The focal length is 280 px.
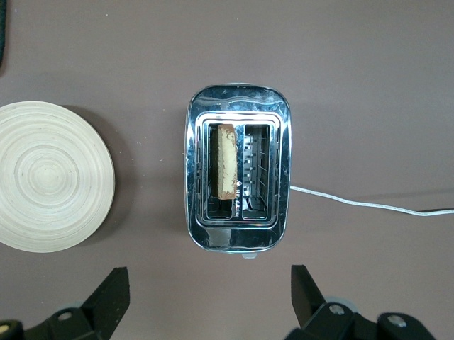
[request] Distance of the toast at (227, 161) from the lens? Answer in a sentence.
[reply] It's roughly 359 millimeters from the lens.
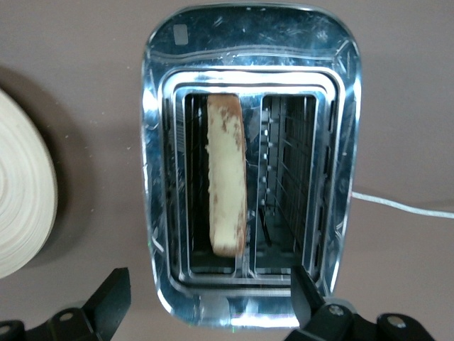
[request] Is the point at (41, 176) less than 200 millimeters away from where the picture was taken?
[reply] no
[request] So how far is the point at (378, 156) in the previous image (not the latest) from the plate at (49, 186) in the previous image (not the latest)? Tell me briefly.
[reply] Approximately 693 millimeters.
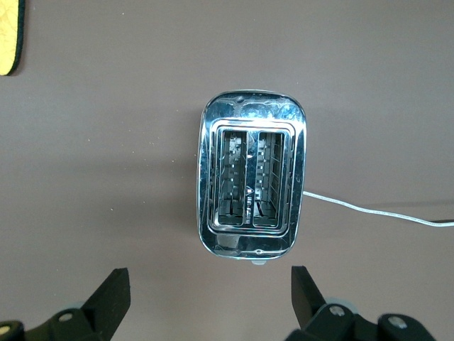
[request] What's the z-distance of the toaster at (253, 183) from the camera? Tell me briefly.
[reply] Estimated at 403 millimeters.
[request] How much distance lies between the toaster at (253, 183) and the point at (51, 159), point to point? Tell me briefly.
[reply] About 451 millimeters apart.
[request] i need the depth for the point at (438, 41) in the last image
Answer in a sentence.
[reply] The camera is 532 millimeters from the point at (438, 41) in the last image.
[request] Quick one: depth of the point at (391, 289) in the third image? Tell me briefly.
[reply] Estimated at 605 millimeters.
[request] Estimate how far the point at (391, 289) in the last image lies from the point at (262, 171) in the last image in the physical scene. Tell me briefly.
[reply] Around 415 millimeters.
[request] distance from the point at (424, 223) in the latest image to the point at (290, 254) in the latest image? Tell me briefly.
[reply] Somewhere around 292 millimeters.
